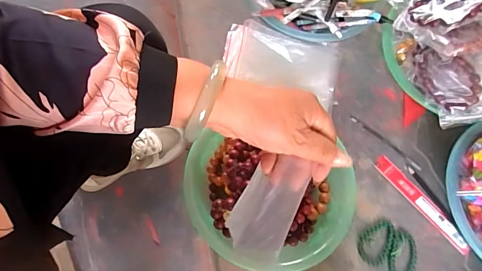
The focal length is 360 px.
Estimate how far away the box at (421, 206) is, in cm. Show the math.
Edges: (377, 158), (469, 249)
True span ≈ 20.1 cm
Span in pixels = sqrt((469 - 377)^2 + (249 - 158)^2) = 129 px
Distance = focal length * true span / span in pixels = 360 * 20.1 / 129 = 56.1 cm
